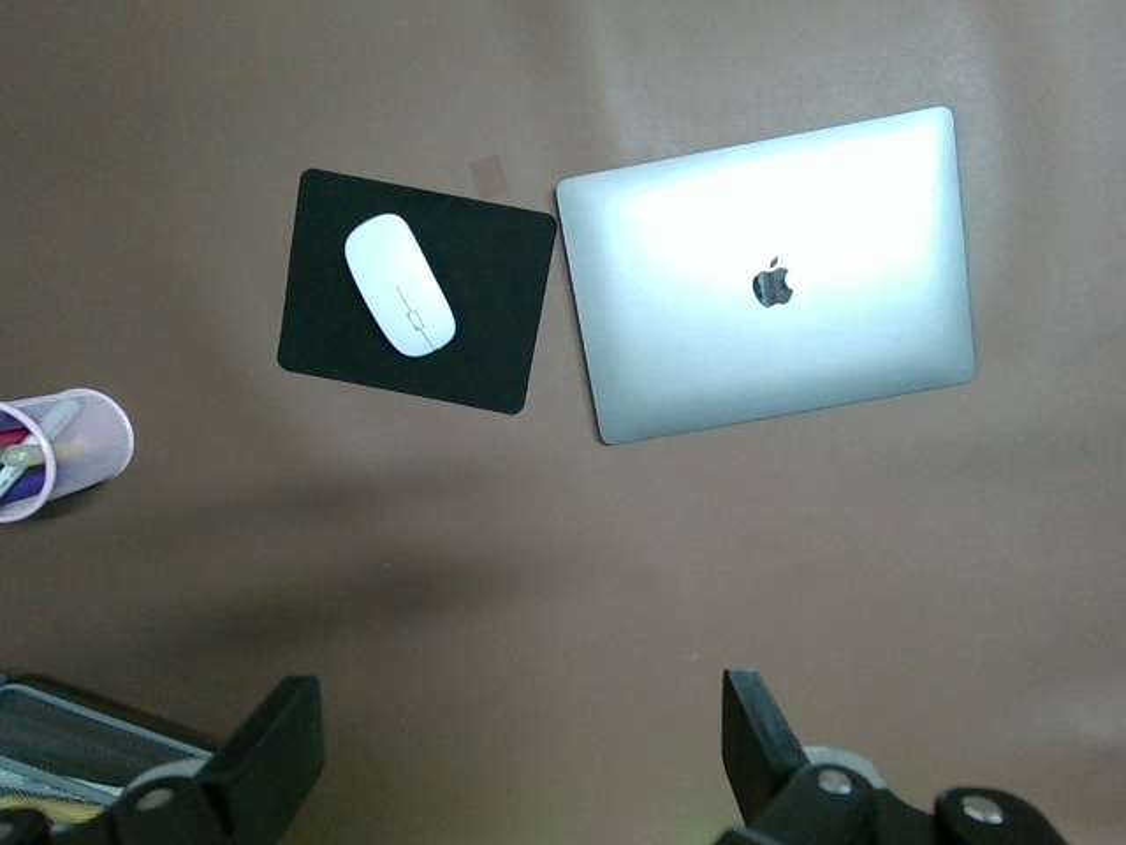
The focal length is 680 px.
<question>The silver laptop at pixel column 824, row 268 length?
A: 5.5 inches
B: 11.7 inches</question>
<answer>B</answer>
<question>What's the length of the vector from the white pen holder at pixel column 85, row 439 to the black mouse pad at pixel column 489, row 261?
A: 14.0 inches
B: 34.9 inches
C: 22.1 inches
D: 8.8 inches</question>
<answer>A</answer>
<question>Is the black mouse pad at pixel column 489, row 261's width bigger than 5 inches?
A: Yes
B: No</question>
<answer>A</answer>
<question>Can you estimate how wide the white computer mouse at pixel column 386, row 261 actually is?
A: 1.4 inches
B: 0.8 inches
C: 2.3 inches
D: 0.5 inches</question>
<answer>C</answer>
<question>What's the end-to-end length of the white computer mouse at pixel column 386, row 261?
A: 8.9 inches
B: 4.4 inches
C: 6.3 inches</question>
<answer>B</answer>
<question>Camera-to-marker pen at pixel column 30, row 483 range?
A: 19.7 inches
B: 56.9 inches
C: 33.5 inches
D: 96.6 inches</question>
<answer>A</answer>
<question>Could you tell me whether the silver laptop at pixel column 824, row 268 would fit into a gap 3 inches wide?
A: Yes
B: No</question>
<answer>B</answer>
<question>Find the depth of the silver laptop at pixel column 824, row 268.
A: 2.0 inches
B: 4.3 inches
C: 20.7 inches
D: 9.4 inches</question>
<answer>C</answer>
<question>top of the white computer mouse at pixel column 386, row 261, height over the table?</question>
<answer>0.9 inches</answer>
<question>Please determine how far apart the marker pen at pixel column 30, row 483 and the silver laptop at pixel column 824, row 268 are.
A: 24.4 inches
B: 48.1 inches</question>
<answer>A</answer>
